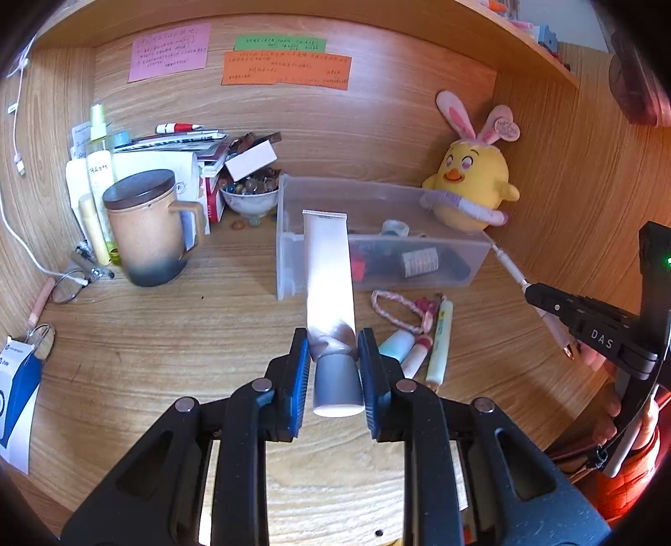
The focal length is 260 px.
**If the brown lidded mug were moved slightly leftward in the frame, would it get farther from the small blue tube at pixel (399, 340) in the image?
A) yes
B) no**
A

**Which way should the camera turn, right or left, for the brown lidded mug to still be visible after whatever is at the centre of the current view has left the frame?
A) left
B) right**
A

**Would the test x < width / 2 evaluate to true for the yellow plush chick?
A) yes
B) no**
B

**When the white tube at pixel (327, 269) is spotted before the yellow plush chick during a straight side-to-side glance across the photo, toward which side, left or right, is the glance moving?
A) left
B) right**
B

